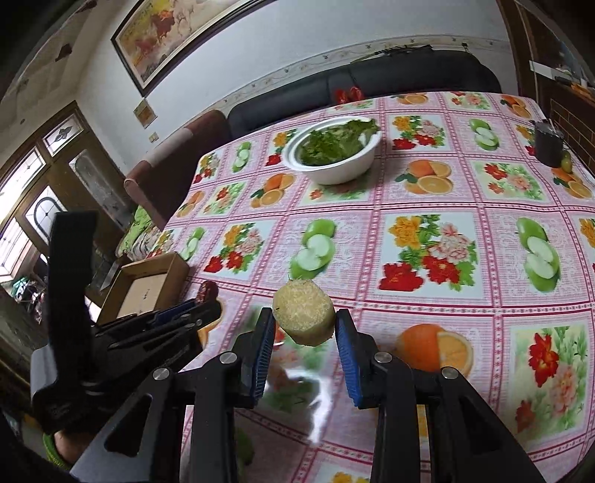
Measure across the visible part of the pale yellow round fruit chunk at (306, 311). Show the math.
Physical size: about 2.8 cm
Endpoints: (285, 332), (325, 293)
Apparent size = sqrt((325 - 285)^2 + (332 - 293)^2) = 56 px
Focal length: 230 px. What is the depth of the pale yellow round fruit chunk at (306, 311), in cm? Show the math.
Depth = focal length * physical size / apparent size = 230 * 2.8 / 56 = 11.5 cm
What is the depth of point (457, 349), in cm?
13.2
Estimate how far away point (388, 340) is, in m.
0.162
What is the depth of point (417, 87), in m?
0.898
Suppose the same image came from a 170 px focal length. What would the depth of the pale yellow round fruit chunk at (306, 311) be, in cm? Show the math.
Depth = focal length * physical size / apparent size = 170 * 2.8 / 56 = 8.5 cm
